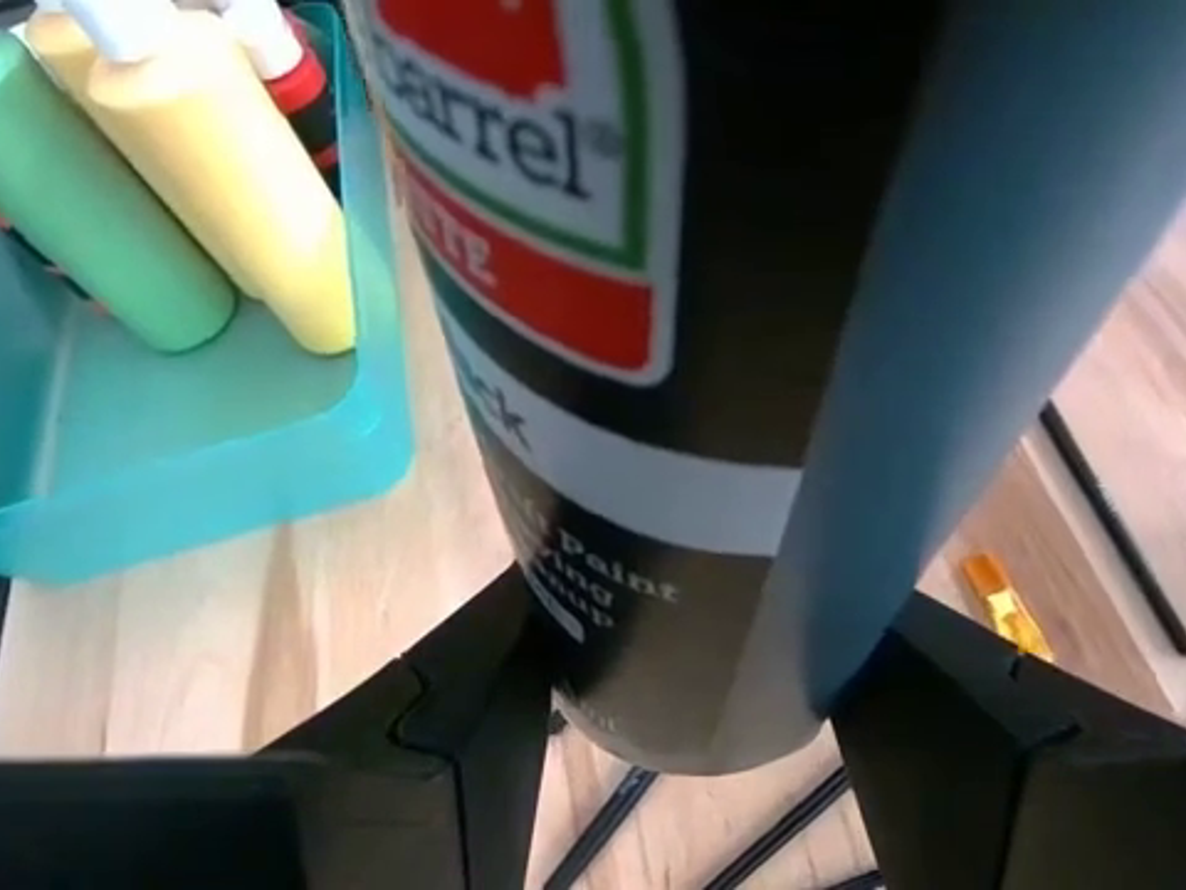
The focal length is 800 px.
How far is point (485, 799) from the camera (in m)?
0.07
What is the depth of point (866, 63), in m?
0.03
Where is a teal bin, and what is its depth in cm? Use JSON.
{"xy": [85, 456], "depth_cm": 36.0}
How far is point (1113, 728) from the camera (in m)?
0.06
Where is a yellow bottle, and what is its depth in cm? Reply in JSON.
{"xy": [184, 110], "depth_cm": 25.8}
